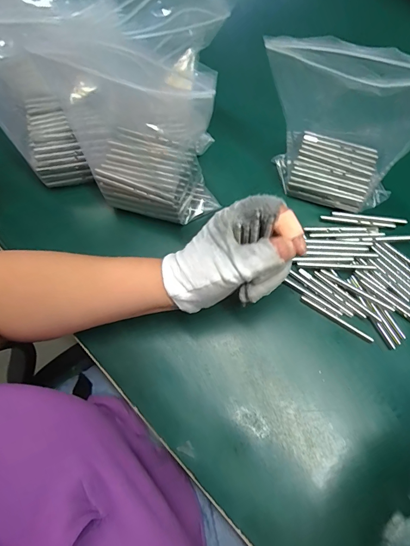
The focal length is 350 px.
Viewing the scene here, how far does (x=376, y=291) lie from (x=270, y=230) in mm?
158

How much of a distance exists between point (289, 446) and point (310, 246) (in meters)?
0.19

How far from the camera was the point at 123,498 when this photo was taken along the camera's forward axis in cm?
25.1

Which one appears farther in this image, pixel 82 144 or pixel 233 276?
pixel 82 144

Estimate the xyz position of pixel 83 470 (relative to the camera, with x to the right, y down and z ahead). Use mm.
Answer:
(-84, 139, 244)

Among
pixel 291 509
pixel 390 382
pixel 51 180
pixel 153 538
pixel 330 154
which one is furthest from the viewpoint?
pixel 51 180

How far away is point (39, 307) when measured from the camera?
1.001 feet

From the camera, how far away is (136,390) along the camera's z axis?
0.32m

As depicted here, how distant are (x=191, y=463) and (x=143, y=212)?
0.25 m

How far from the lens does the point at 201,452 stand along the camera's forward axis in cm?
30.0

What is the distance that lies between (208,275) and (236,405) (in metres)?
0.13

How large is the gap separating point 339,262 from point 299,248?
12.5 centimetres

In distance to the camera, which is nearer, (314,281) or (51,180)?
(314,281)

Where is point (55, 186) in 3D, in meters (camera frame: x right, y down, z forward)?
(-0.167, -0.097, 0.416)

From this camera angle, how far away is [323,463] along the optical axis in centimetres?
28.7

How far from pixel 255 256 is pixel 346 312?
14.4 centimetres

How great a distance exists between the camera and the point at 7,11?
0.30m

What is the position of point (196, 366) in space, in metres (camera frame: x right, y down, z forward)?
(-0.007, 0.089, 0.327)

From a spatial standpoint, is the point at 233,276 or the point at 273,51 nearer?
the point at 233,276

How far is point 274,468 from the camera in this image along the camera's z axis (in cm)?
28.8

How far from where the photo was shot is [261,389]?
1.035ft

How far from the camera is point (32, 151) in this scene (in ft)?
1.25

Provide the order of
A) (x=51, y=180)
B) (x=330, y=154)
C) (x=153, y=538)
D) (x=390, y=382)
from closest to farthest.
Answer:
1. (x=153, y=538)
2. (x=390, y=382)
3. (x=330, y=154)
4. (x=51, y=180)
